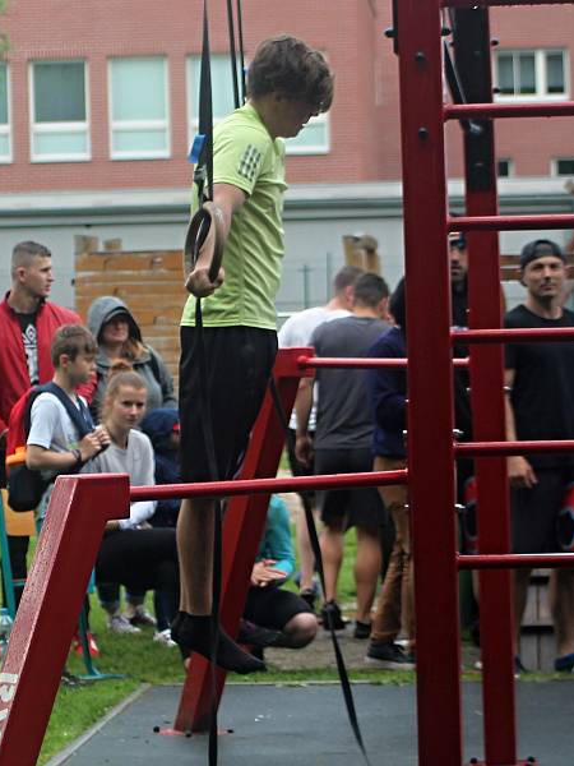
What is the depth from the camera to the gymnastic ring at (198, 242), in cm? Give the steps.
Edge pixels: (219, 208), (209, 280)
Actual size parallel to the image plane: about 16.2 cm
Size in pixels = sqrt((219 - 209)^2 + (280 - 208)^2) = 73 px
Focal length: about 2660 px
Depth = focal length * actual size / size in pixels = 2660 * 16.2 / 73 = 590.3 cm
